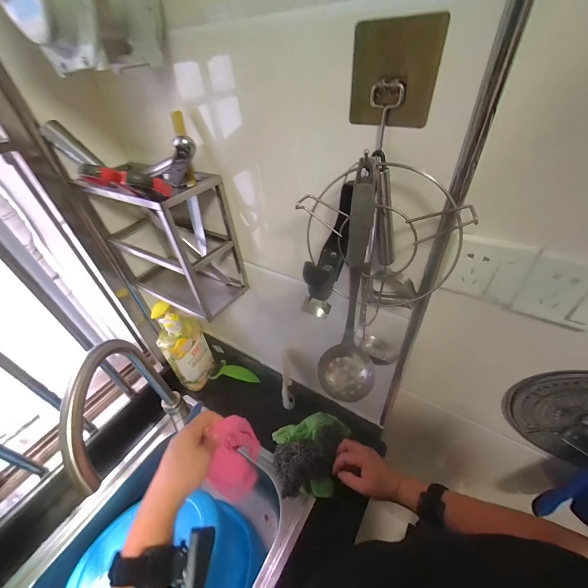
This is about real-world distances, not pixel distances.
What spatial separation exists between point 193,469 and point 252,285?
0.969ft

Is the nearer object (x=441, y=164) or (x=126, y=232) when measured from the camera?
(x=441, y=164)

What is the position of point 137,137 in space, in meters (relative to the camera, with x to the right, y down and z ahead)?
(-0.272, -0.272, 0.484)

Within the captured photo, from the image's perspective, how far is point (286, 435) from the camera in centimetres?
60.7

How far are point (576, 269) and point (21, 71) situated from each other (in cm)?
71.2

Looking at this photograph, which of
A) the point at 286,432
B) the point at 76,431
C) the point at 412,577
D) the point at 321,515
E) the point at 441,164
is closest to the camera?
the point at 441,164

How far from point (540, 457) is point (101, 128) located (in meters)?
0.954

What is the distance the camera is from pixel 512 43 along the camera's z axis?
18.3 cm

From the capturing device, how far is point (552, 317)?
347 mm

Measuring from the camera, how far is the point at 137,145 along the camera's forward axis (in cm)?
49.4

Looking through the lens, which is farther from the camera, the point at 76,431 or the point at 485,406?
the point at 485,406

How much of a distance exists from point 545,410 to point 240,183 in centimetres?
59.9

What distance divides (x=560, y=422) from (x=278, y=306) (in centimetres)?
48.8

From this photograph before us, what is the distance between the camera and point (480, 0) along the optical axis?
18.4cm

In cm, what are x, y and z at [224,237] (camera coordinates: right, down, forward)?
(-11.6, -9.5, 46.6)

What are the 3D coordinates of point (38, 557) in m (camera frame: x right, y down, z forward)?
(-0.471, 0.488, 0.513)

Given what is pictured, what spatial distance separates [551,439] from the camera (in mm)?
463

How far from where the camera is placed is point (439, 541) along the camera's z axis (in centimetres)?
44.3

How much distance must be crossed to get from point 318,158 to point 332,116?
0.049m

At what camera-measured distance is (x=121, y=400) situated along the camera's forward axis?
2.240 ft

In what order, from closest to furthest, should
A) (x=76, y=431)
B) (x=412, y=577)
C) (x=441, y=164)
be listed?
(x=441, y=164)
(x=76, y=431)
(x=412, y=577)

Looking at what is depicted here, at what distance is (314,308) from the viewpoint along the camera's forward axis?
0.375m

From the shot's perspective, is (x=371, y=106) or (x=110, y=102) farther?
(x=110, y=102)
